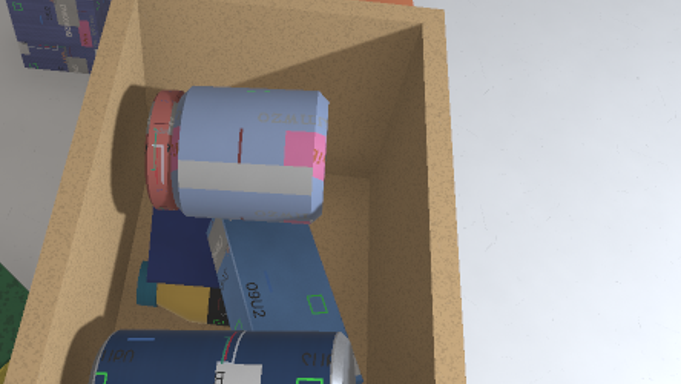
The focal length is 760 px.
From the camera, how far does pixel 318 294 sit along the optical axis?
0.45m

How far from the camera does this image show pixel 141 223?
0.55 meters

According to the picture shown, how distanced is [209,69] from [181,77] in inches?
0.86

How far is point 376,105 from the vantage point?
528 millimetres

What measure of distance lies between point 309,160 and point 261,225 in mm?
80

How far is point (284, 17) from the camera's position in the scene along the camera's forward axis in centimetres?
46.1

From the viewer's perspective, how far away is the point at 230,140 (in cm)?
40.6

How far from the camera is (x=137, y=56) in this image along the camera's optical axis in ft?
1.54

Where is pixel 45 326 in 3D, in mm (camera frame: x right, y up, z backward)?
(-132, -60, -325)

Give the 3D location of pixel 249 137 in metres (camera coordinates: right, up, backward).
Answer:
(-0.049, 0.029, -0.407)

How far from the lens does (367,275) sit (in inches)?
21.86

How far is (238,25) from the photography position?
46.7 centimetres

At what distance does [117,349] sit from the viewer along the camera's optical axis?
1.173ft

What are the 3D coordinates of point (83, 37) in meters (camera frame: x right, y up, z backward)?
(-0.204, 0.123, -0.584)
